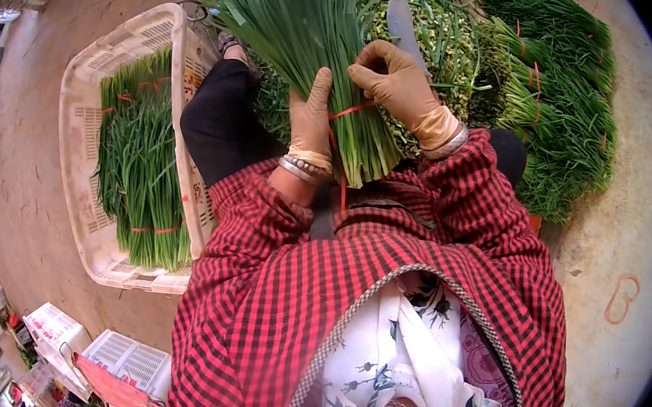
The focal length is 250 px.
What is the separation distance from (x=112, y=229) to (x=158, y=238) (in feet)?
0.955

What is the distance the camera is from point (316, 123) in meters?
0.287

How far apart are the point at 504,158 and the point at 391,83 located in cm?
27.7

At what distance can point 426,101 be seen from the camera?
22.8 cm

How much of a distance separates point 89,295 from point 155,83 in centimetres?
144.2

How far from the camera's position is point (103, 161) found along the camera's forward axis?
0.535 metres

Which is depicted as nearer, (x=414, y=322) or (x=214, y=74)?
(x=414, y=322)

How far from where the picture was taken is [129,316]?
926mm

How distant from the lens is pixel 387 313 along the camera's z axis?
185mm

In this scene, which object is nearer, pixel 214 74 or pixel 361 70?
pixel 361 70

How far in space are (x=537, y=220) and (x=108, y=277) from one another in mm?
1763

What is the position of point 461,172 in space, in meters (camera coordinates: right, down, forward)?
(0.150, -0.034, 0.240)

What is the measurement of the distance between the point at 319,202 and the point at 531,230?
31.4 cm

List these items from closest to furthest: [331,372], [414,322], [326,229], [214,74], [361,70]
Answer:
1. [331,372]
2. [414,322]
3. [361,70]
4. [326,229]
5. [214,74]

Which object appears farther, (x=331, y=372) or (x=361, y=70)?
(x=361, y=70)

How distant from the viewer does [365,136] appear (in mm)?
313

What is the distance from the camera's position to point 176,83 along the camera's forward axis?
36.7 centimetres

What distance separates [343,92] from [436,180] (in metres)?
0.159

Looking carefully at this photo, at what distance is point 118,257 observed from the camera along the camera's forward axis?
58.8 centimetres

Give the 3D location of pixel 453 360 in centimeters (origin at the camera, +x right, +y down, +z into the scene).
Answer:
(10.0, 12.0, 14.2)

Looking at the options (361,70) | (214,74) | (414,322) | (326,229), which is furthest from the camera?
(214,74)

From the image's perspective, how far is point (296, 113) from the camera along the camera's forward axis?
30.0 centimetres

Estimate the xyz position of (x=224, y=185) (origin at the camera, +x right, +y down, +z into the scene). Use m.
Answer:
(-0.171, -0.030, 0.392)
